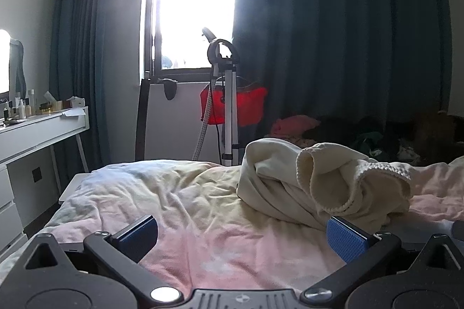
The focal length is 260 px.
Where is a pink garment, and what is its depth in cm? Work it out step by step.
Position in the image: (296, 125)
Edge pixels: (271, 129), (319, 122)
Span in pixels = sqrt((319 - 271)^2 + (129 - 122)^2) = 49 px
Physical span: about 30.6 cm
Depth = focal length * physical span / span in pixels = 260 * 30.6 / 49 = 162.4 cm
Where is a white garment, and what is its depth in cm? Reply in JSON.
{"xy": [309, 185], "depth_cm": 45.9}
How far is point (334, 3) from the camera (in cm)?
153.7
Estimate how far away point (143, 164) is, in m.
0.681
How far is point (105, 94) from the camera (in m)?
1.803
